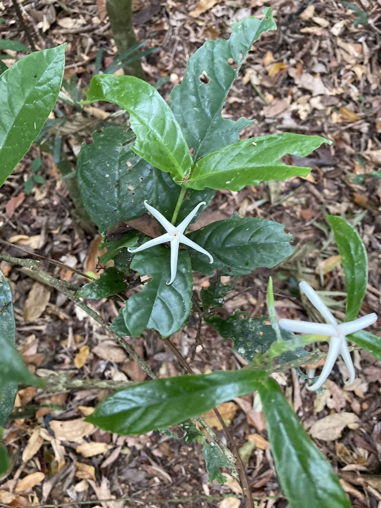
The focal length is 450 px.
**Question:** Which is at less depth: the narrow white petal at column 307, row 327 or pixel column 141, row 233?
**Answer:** narrow white petal at column 307, row 327

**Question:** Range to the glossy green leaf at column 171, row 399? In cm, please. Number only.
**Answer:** 27.0

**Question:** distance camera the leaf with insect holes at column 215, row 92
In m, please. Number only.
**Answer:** 0.369

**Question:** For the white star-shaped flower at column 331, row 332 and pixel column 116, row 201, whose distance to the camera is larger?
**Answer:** pixel column 116, row 201

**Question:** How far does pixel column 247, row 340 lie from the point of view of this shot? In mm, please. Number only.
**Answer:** 401

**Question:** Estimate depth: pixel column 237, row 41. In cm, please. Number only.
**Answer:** 37.0

